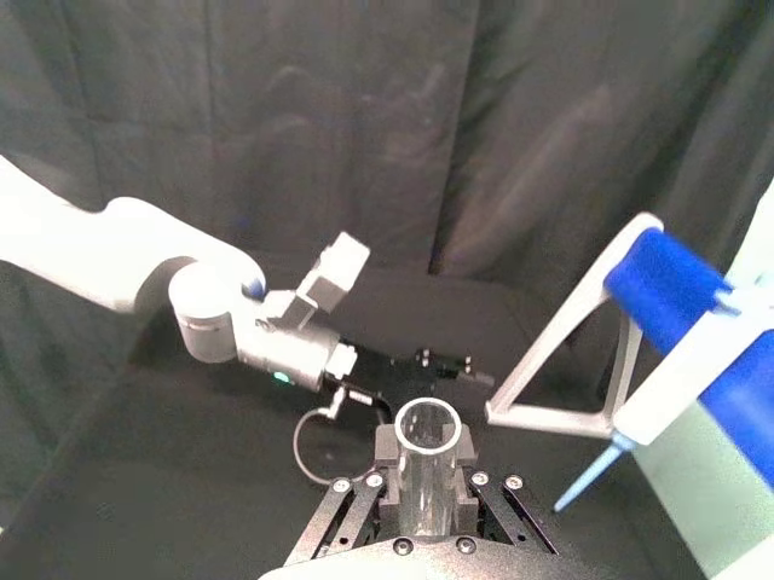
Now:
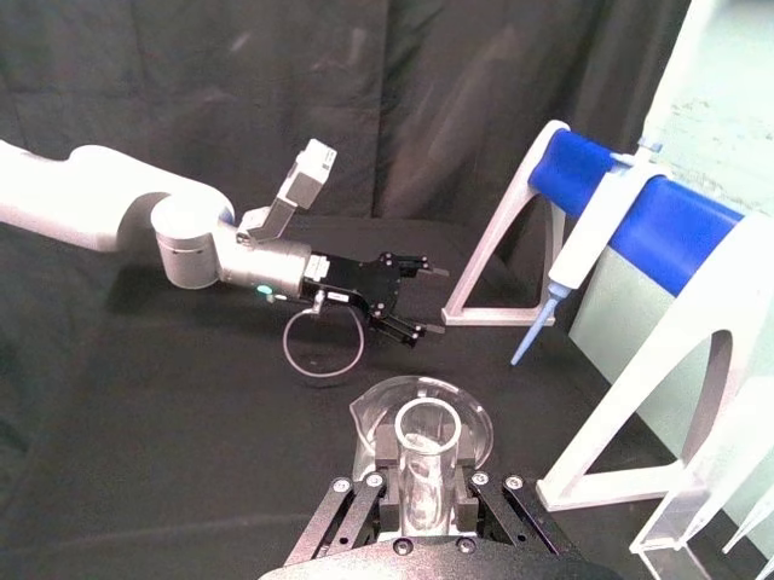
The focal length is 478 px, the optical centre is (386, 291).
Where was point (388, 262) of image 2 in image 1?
[425, 362]
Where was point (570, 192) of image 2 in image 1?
[654, 312]
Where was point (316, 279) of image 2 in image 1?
[338, 376]
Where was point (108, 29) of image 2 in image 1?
[183, 66]
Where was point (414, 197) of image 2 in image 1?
[476, 257]
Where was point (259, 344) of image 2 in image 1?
[275, 423]
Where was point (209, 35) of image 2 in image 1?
[280, 77]
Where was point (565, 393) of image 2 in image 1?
[620, 539]
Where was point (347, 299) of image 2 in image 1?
[370, 401]
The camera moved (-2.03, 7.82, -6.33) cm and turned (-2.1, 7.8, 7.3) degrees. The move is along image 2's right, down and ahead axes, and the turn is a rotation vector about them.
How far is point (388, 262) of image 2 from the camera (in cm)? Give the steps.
Same point in image 1: (425, 362)
Lens distortion: small
With the camera's turn undone = (425, 362) rotated by (2.1, -7.8, -7.3) degrees = (367, 343)
Disparity in y = 343 - 262 = 81 px
Pixels from centre = 343 - 291 = 52 px
Depth = (focal length * move down - pixels from centre * move ahead) / disparity = (478 * 7.82 - 52 * (-6.33)) / 81 = (3737.96 - (-329.16)) / 81 = 4067.12 / 81 = 50.2 cm
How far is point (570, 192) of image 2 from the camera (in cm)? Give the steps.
Same point in image 1: (654, 312)
Lens distortion: small
With the camera's turn undone = (654, 312) rotated by (2.1, -7.8, -7.3) degrees = (574, 266)
Disparity in y = 266 - 192 = 74 px
Pixels from centre = 266 - 291 = -25 px
Depth = (focal length * move down - pixels from centre * move ahead) / disparity = (478 * 7.82 - (-25) * (-6.33)) / 74 = (3737.96 - 158.25) / 74 = 3579.71 / 74 = 48.4 cm
